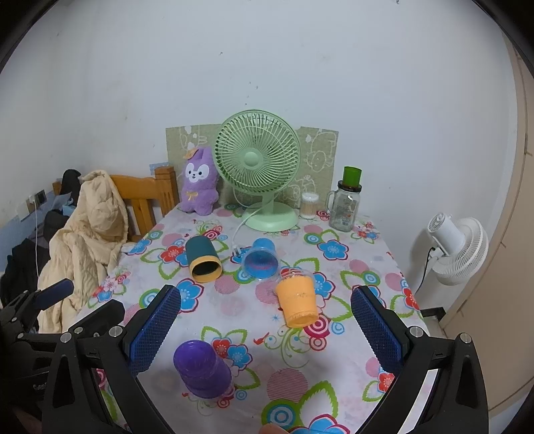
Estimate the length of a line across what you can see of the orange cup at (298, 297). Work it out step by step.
True span ~ 5.9 cm
Edge pixels: (279, 300), (315, 295)
Span in the image = sqrt((315 - 279)**2 + (300 - 295)**2) = 36 px
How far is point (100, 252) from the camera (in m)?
0.554
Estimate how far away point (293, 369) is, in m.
0.249
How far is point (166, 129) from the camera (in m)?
0.619
